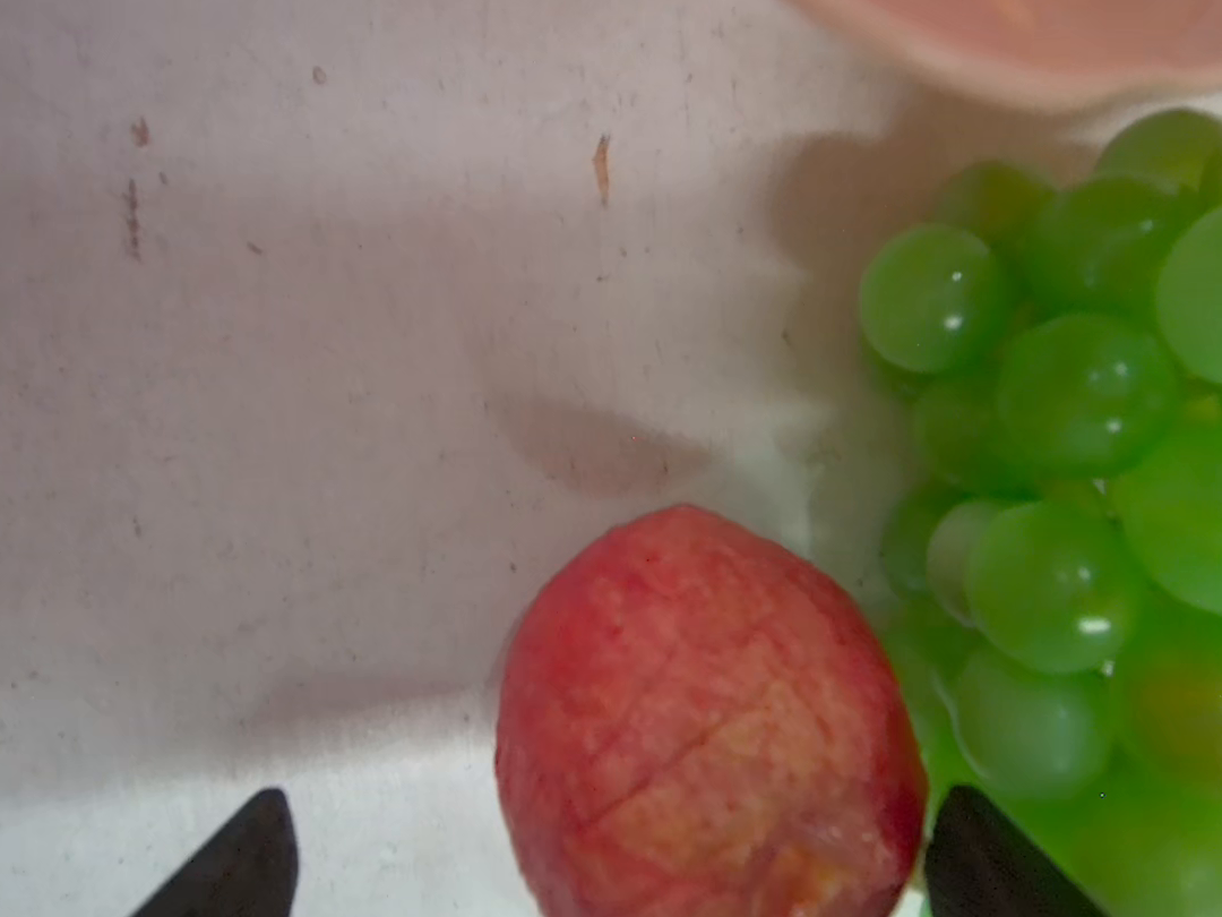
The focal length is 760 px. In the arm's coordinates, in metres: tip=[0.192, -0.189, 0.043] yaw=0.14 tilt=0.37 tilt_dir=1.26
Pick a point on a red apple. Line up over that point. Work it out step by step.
Red apple: pixel (708, 774)
Going straight down, the gripper lands at: (598, 847)
Gap right in the picture ≈ 0.010 m
Gap up in the picture ≈ 0.015 m
Picture right, in the arm's axes = (cos(yaw), sin(yaw)) = (cos(0.14), sin(0.14)) = (0.990, 0.140)
Picture up, in the arm's axes = (-sin(yaw), cos(yaw)) = (-0.140, 0.990)
Move = gap right × picture right + gap up × picture up = 0.010 × (0.990, 0.140) + 0.015 × (-0.140, 0.990) = (0.008, 0.016) m
Target = tip + move = (0.192, -0.189) + (0.008, 0.016) = (0.200, -0.173) m
Length of the move = √(0.008² + 0.016²) = 0.018 m
Lined up before the move (within 0.02 m)? 0.018 < 0.02, so yes
